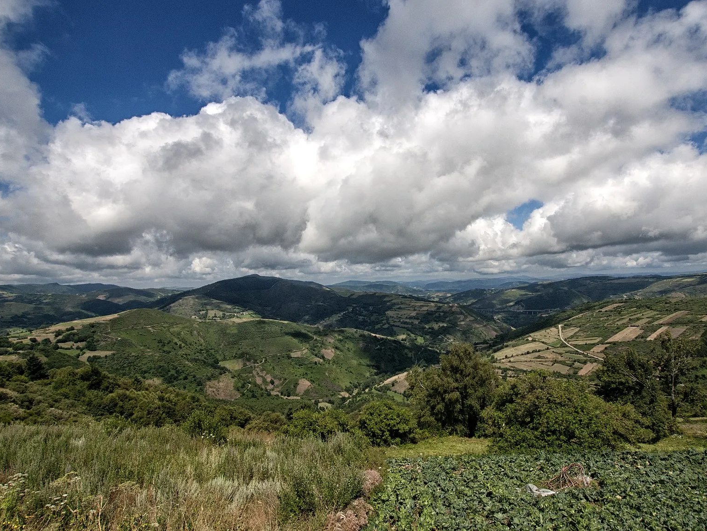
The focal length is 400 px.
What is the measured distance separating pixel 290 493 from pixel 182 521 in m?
2.96

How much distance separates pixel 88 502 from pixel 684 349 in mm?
55558

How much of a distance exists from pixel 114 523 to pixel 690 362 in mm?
57019

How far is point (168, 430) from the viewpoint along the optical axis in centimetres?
2030

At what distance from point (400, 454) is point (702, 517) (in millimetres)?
15008

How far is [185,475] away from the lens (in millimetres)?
13471

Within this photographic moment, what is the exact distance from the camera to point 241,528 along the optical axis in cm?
1138

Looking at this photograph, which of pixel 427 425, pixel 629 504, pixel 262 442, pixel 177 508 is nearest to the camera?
pixel 177 508

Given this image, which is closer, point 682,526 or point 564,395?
point 682,526

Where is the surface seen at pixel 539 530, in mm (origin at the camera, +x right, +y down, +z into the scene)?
(5936, 8434, 12425)

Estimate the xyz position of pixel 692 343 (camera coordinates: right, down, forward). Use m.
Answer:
(40.06, 9.24, 44.91)

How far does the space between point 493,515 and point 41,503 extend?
13330mm

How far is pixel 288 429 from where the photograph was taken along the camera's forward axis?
98.6 feet

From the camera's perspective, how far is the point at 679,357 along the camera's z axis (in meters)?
44.4

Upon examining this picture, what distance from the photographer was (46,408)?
53441 mm

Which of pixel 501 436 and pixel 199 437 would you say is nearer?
pixel 199 437

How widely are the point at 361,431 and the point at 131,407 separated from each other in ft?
188

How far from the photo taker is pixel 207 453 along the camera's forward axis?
1577 centimetres

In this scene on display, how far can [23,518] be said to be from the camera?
35.7 ft

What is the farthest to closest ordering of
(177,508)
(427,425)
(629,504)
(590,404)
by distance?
(427,425), (590,404), (629,504), (177,508)

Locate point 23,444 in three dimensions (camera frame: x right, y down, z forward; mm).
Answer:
(-10854, 5963, 14175)

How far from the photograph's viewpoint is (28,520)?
10.8 metres
